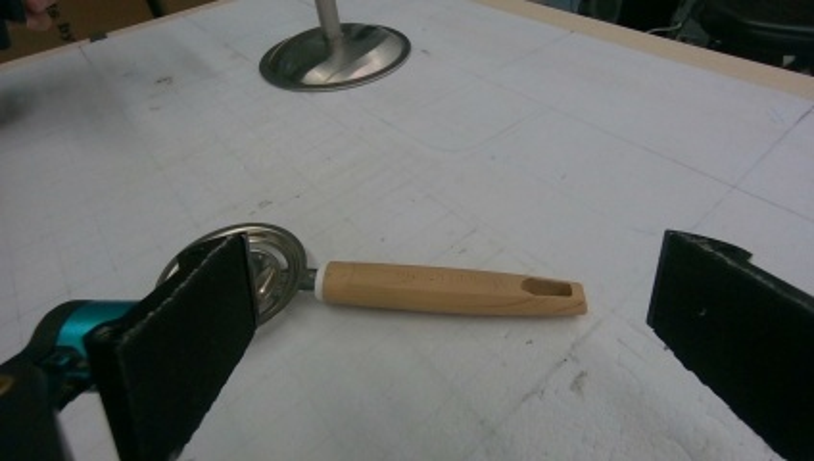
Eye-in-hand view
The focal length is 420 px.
Q1. Next: overall length of the wooden handle. (in centimetres)
A1. 11.8cm

Q2. How wide does the wooden handle measure? (in centimetres)
A2. 1.9cm

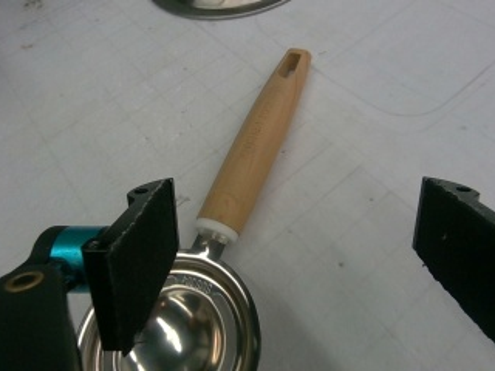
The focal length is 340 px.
Q3. How wide does the handle measure? (in centimetres)
A3. 2.0cm

